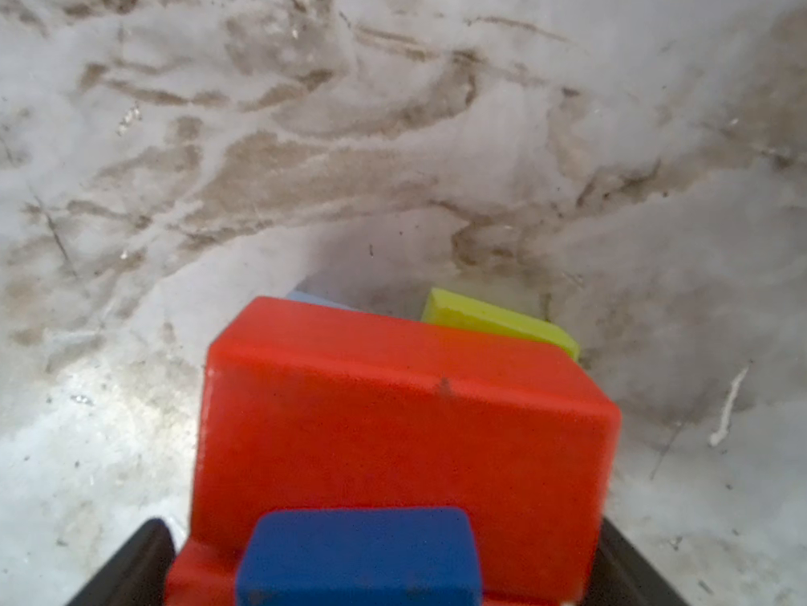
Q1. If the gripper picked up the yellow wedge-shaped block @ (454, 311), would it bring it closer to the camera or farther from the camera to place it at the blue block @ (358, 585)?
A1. closer

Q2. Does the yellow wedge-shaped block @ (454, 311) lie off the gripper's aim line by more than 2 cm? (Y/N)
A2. Y

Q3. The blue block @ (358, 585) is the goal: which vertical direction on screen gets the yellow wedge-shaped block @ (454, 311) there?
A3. down

